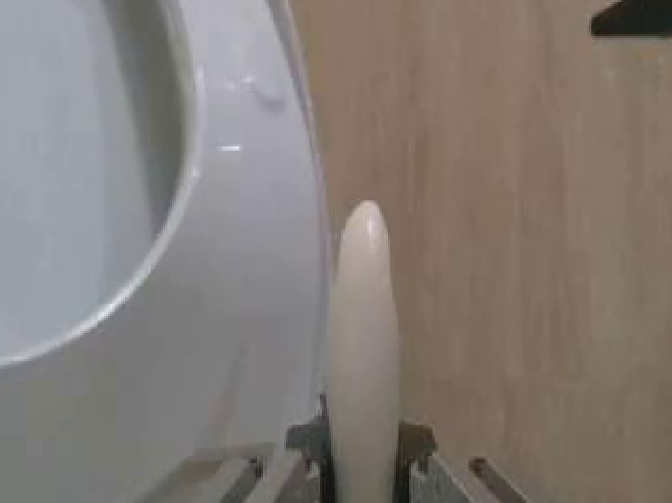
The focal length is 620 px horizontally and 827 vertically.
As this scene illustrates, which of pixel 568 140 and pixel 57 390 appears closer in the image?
pixel 57 390

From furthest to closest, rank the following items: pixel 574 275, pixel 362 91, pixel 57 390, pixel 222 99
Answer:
pixel 362 91 → pixel 574 275 → pixel 222 99 → pixel 57 390

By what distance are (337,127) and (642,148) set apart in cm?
37.1

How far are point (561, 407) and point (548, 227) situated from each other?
0.417 ft

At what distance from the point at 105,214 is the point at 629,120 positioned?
449 millimetres

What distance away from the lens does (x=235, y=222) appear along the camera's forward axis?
1.034 ft

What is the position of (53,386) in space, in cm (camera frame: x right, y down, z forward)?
(-11.2, 4.0, 24.1)

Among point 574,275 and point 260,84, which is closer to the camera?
point 260,84

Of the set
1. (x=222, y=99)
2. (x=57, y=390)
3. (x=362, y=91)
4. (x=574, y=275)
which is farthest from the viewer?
(x=362, y=91)

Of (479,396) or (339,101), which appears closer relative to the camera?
(479,396)

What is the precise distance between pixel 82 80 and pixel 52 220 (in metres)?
0.068

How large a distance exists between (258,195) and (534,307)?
354 mm

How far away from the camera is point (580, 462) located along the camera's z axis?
1.791ft

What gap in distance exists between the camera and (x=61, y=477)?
9.88 inches

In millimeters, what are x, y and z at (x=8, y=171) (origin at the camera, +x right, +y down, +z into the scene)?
(-162, -30, 302)

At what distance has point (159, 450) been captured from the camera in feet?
0.930

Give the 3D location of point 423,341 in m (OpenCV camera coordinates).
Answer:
(0.093, 0.074, 0.671)

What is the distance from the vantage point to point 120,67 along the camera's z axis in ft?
1.184

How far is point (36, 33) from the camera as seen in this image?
13.09 inches

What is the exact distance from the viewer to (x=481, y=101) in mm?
653

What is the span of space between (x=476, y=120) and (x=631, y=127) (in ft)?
0.521

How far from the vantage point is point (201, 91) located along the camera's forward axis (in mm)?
318

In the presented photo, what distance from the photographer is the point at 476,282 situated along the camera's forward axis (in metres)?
0.634
